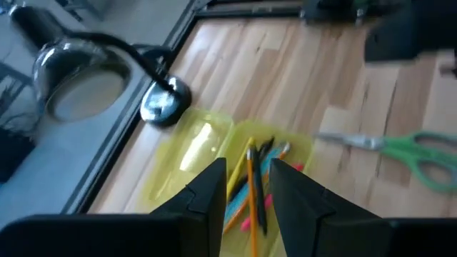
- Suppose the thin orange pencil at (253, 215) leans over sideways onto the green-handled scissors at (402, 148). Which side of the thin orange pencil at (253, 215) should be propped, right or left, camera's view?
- Right
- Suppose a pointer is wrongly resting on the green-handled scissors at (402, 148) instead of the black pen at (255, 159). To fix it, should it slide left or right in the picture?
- Left
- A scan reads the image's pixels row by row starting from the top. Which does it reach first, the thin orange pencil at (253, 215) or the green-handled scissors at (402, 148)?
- The green-handled scissors
